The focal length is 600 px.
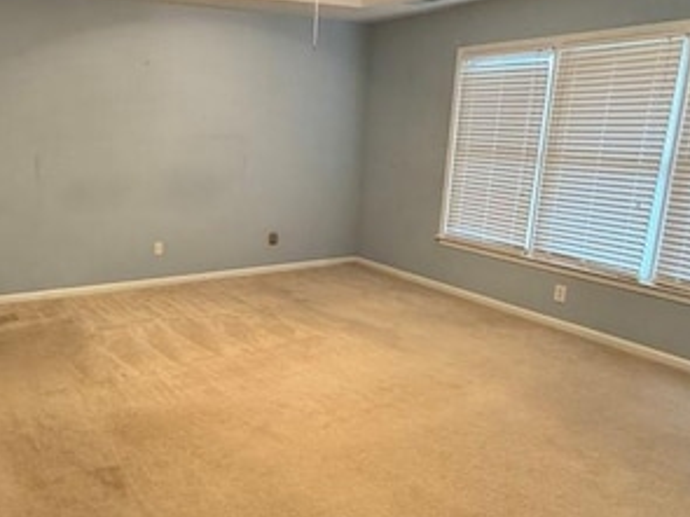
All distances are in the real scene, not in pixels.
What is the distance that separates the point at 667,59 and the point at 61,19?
4.00 m

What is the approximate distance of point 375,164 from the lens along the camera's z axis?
611 cm

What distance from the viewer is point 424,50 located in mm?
5536

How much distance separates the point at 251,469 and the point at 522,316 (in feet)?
9.84

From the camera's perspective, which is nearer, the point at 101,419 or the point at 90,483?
the point at 90,483

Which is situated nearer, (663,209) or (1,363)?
(1,363)

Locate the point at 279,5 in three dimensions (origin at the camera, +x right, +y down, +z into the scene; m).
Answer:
(-0.58, -2.04, 4.85)

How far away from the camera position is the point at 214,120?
5.10 meters

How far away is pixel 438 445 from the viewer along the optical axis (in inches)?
115

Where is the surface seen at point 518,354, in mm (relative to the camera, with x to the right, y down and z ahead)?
(1032, 618, 4192)

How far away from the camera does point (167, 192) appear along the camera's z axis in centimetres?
494

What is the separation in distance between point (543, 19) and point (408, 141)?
1.48m

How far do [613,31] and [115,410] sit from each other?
3.88m

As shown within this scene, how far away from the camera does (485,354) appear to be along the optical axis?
4.13 m

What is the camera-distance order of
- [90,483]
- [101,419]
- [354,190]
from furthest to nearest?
[354,190] > [101,419] > [90,483]

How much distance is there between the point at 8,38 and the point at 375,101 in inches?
134

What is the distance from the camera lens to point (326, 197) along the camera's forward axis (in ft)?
20.0

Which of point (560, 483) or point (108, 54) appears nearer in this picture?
point (560, 483)

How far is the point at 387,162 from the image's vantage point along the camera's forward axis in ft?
19.7

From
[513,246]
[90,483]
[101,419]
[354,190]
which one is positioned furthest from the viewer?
[354,190]

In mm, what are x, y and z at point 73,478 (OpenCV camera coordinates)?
(-1125, 914, 2270)

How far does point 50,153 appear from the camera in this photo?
13.8 feet

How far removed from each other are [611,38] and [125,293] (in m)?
3.90
